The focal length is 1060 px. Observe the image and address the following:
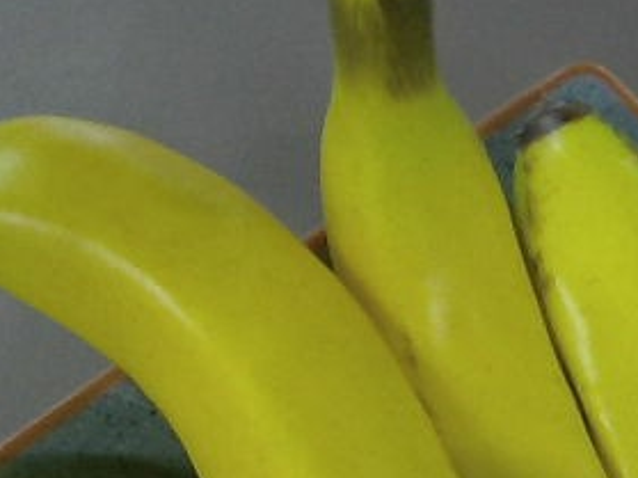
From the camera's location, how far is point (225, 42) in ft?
1.102

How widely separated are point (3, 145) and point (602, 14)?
0.213 meters

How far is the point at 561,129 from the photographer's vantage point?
21.9 centimetres

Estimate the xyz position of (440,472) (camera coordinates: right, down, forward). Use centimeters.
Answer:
(1.9, 3.6, 16.4)

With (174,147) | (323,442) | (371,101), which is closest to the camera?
(323,442)

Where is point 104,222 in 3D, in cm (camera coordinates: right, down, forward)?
(-3.6, -0.3, 17.9)

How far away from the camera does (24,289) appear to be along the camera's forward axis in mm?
187

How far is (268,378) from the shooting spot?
6.54 inches

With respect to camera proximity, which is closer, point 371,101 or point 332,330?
point 332,330

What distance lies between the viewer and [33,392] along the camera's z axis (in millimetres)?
282

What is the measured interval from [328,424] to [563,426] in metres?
0.047

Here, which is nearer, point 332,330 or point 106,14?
point 332,330

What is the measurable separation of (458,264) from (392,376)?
0.031m

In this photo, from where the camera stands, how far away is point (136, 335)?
0.177 m

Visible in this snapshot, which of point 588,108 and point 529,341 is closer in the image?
point 529,341

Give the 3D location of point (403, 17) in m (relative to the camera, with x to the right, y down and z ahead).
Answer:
(0.016, -0.041, 0.202)

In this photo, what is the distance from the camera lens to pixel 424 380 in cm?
18.6

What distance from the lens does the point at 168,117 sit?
323 mm

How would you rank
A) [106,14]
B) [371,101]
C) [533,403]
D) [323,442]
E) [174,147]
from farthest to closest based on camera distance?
[106,14], [174,147], [371,101], [533,403], [323,442]

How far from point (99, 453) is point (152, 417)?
0.013 meters

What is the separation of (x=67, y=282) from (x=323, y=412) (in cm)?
5.1

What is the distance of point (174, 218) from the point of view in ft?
0.589

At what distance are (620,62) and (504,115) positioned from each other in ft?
0.336
